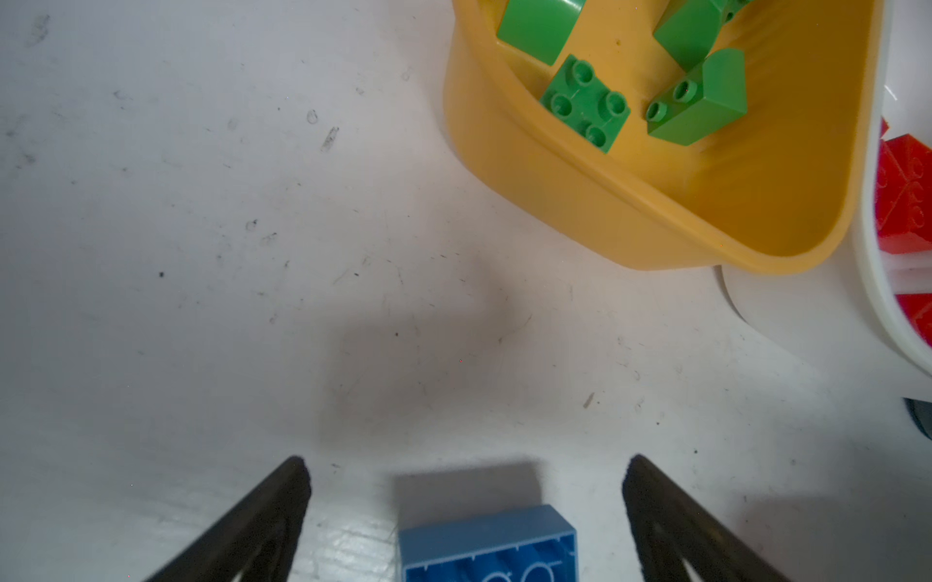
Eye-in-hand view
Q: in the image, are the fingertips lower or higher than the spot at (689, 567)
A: higher
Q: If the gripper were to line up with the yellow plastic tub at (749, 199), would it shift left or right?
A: right
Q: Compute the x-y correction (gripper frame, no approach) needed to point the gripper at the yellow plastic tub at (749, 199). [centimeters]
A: right: 13 centimeters / up: 5 centimeters
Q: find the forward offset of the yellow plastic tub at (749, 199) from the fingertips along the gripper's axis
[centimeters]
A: 9 centimeters
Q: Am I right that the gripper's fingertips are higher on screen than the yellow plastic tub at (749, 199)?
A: no
